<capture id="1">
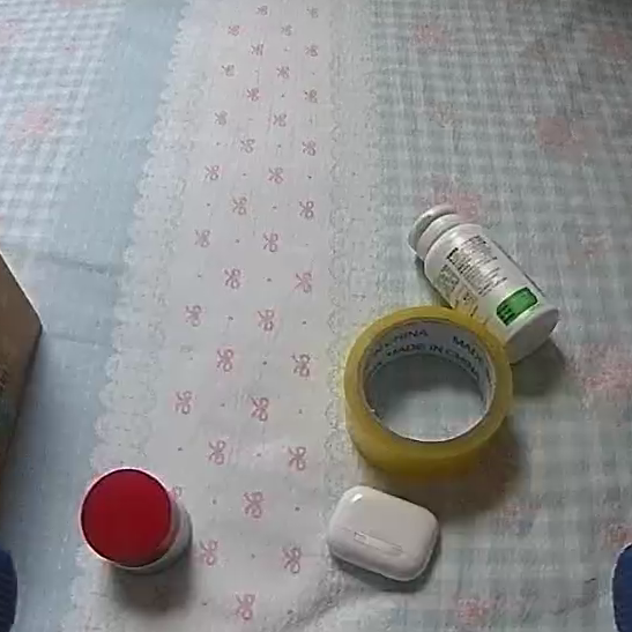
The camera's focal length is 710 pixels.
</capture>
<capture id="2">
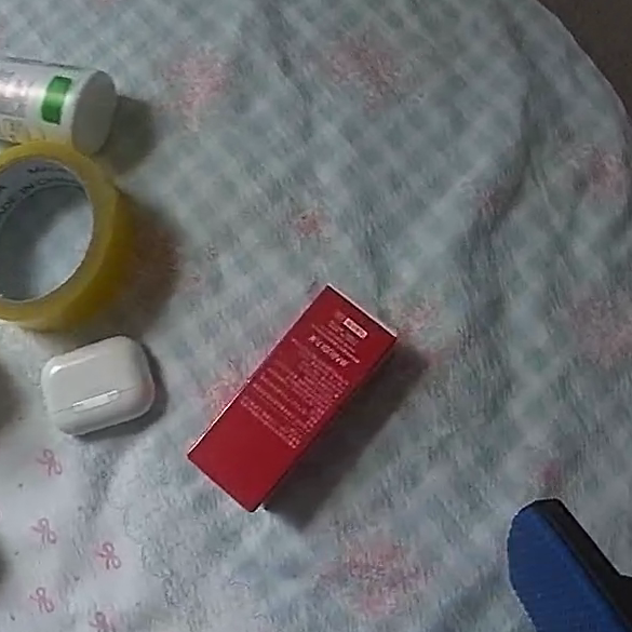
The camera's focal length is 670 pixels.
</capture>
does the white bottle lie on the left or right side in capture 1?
right
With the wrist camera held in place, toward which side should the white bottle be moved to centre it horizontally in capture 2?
right
